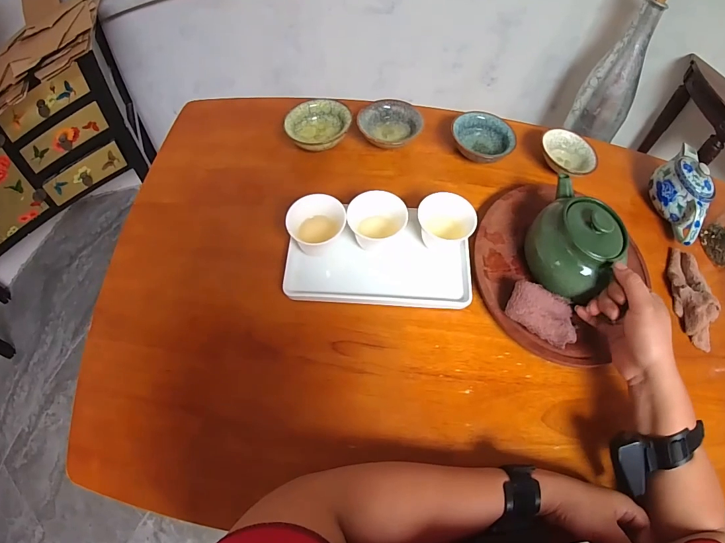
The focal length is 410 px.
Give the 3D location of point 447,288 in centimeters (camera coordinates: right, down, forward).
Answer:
(9.3, 1.9, 43.6)

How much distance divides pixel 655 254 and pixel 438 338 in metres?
0.349

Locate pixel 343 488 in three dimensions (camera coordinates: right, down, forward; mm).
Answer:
(-18, 166, 282)

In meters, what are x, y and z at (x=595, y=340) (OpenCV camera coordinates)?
(0.265, 0.077, 0.406)

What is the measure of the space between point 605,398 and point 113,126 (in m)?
1.086

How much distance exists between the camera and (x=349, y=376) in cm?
40.6

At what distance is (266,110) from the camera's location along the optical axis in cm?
58.0

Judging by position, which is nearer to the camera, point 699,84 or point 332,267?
point 332,267

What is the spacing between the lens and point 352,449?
0.375 m

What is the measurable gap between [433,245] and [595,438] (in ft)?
0.945

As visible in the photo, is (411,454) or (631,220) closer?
(411,454)

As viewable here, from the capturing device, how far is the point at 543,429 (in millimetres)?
375

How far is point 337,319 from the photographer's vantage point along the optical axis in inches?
17.07

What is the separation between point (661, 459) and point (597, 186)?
391 millimetres

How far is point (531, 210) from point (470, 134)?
0.142m

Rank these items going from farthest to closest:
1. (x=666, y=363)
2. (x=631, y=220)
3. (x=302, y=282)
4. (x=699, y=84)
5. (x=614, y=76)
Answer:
(x=614, y=76)
(x=699, y=84)
(x=631, y=220)
(x=302, y=282)
(x=666, y=363)

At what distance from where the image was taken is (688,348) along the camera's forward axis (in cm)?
40.9

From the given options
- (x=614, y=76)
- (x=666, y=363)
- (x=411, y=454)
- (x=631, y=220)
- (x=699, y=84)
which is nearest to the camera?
(x=666, y=363)

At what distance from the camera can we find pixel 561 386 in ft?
1.302

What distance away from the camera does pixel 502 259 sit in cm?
45.0

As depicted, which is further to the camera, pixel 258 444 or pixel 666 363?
pixel 258 444

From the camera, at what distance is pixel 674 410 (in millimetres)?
278

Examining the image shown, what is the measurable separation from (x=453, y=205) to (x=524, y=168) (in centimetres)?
20.2
